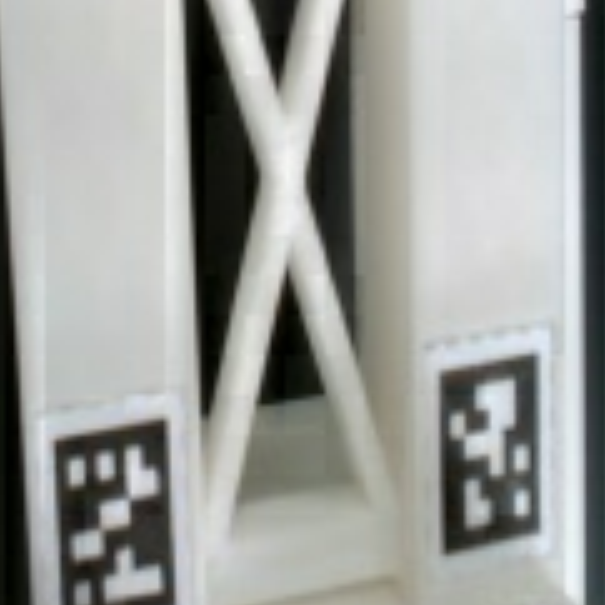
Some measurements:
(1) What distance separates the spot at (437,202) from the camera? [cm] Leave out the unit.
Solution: 14.9
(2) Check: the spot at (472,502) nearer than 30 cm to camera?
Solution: Yes
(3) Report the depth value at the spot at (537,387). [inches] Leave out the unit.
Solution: 6.2
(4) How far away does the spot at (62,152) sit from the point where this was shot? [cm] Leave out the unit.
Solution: 13.3
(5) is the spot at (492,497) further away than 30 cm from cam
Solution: No
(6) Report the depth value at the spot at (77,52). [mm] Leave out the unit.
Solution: 132
